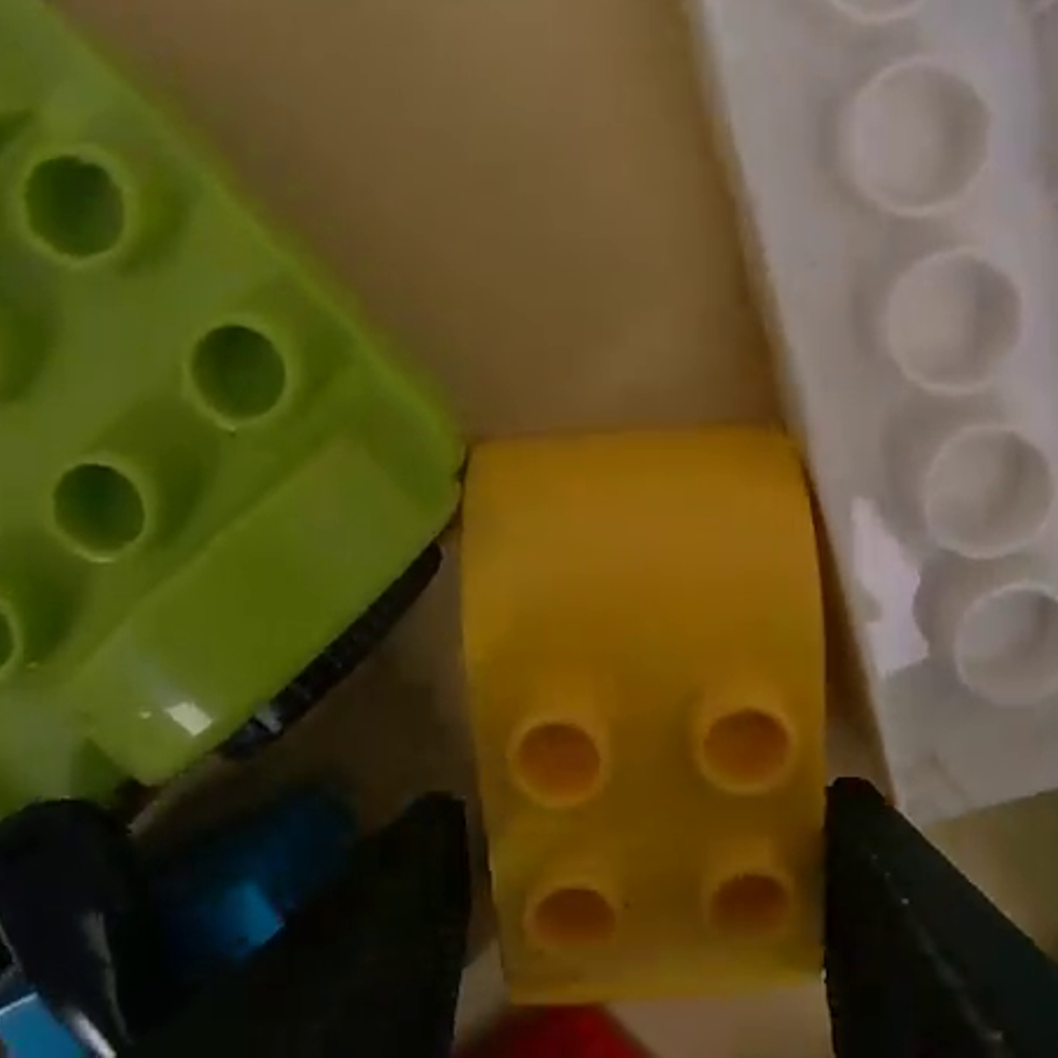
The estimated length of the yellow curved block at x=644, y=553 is 5.6 cm.
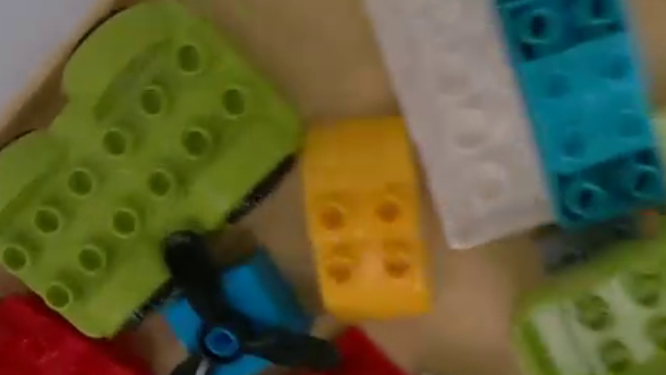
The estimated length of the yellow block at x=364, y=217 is 6.2 cm.
